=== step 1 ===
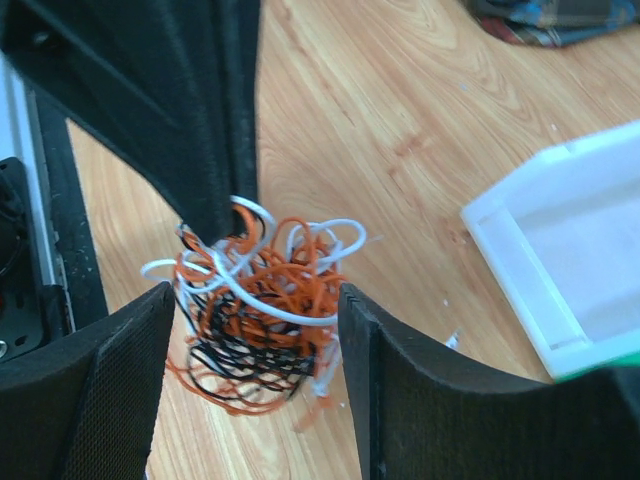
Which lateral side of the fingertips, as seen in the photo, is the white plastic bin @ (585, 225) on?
right
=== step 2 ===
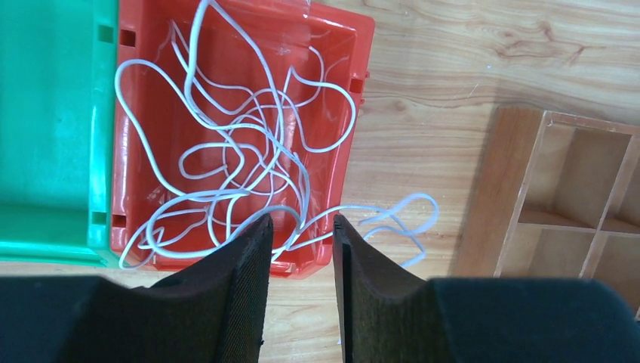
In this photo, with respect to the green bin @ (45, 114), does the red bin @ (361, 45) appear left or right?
right
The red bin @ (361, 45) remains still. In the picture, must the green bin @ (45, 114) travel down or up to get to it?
up
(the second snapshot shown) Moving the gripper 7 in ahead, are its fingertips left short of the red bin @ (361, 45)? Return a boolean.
false
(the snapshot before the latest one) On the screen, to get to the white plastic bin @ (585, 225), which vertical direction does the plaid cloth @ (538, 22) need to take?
down
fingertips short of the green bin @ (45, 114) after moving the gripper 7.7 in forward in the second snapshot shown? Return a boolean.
false
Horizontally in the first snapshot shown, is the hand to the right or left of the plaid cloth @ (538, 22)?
left
